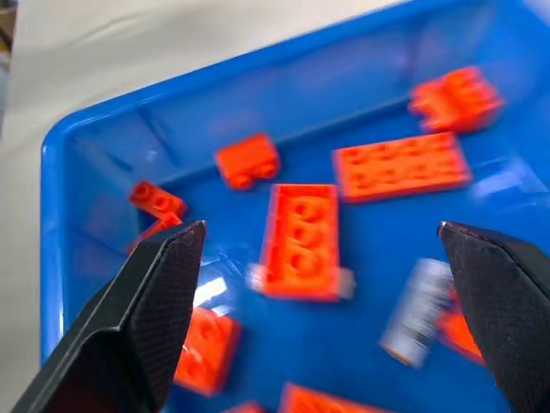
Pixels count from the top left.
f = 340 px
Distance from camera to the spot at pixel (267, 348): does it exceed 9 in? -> no
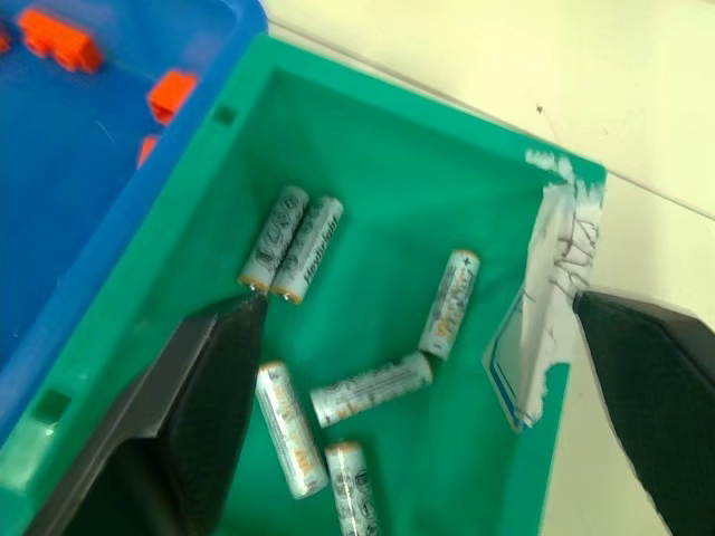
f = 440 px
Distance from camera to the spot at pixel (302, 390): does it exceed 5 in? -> yes
